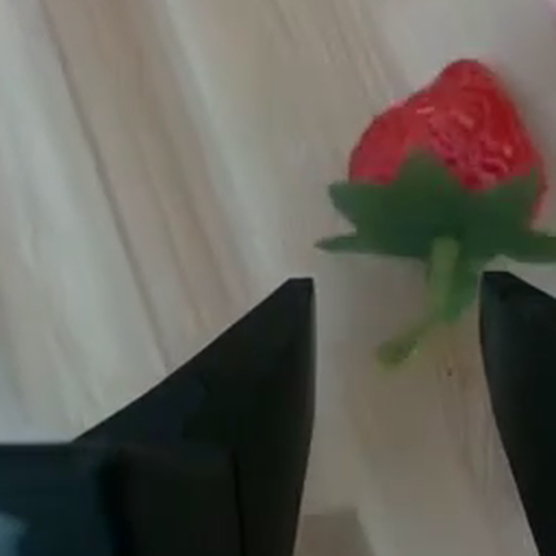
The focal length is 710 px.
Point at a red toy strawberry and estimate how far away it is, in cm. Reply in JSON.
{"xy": [452, 166], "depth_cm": 11.9}
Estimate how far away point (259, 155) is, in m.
0.15
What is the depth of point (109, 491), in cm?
3.5
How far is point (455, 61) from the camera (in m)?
0.13
